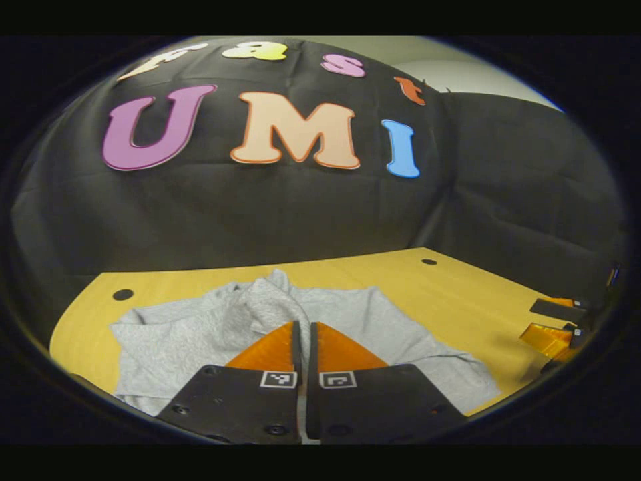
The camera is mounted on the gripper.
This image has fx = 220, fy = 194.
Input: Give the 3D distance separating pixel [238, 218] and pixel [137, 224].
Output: 10.9 inches
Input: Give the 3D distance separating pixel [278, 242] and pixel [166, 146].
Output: 16.6 inches
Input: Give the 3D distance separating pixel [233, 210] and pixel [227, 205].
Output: 0.8 inches
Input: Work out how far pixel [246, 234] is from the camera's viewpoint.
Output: 21.0 inches
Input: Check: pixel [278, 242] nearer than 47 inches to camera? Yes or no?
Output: yes
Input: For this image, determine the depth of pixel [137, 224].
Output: 15.3 inches
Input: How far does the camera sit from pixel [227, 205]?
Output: 19.3 inches
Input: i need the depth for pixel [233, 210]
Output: 19.8 inches
